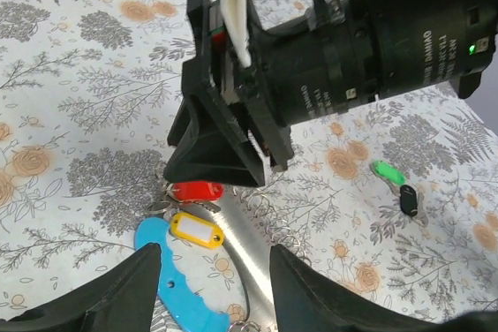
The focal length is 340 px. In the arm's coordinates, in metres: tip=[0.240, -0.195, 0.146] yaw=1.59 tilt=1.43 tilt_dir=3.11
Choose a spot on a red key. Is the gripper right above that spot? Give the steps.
Red key: at (187, 191)
Going straight down, the gripper lands at: (157, 320)
Error right in the picture: about 0.015 m
Error up in the picture: about 0.113 m
Picture right, in the arm's axes = (cos(yaw), sin(yaw)) = (cos(1.59), sin(1.59)) = (-0.019, 1.000)
Picture up, in the arm's axes = (-sin(yaw), cos(yaw)) = (-1.000, -0.019)
Move = error right * picture right + error up * picture up = 0.015 * (-0.019, 1.000) + 0.113 * (-1.000, -0.019) = (-0.113, 0.013) m
Goal = tip + move = (0.240, -0.195) + (-0.113, 0.013) = (0.127, -0.182) m
Length of the move = sqrt((-0.113)^2 + 0.013^2) = 0.114 m
Lined up (within 0.02 m)? 0.114 >= 0.02, so no
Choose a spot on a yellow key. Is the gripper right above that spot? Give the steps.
Yellow key: at (189, 228)
Going straight down, the gripper lands at: (157, 320)
Error right in the picture: about 0.020 m
Error up in the picture: about 0.079 m
Picture right, in the arm's axes = (cos(yaw), sin(yaw)) = (cos(1.59), sin(1.59)) = (-0.019, 1.000)
Picture up, in the arm's axes = (-sin(yaw), cos(yaw)) = (-1.000, -0.019)
Move = error right * picture right + error up * picture up = 0.020 * (-0.019, 1.000) + 0.079 * (-1.000, -0.019) = (-0.079, 0.018) m
Goal = tip + move = (0.240, -0.195) + (-0.079, 0.018) = (0.161, -0.177) m
Length of the move = sqrt((-0.079)^2 + 0.018^2) = 0.081 m
Lined up (within 0.02 m)? 0.081 >= 0.02, so no
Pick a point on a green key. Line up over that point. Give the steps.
Green key: at (383, 169)
Going straight down, the gripper lands at: (157, 320)
Error right in the picture: about 0.263 m
Error up in the picture: about 0.200 m
Picture right, in the arm's axes = (cos(yaw), sin(yaw)) = (cos(1.59), sin(1.59)) = (-0.019, 1.000)
Picture up, in the arm's axes = (-sin(yaw), cos(yaw)) = (-1.000, -0.019)
Move = error right * picture right + error up * picture up = 0.263 * (-0.019, 1.000) + 0.200 * (-1.000, -0.019) = (-0.205, 0.259) m
Goal = tip + move = (0.240, -0.195) + (-0.205, 0.259) = (0.035, 0.064) m
Length of the move = sqrt((-0.205)^2 + 0.259^2) = 0.330 m
Lined up already (within 0.02 m)? 0.330 >= 0.02, so no
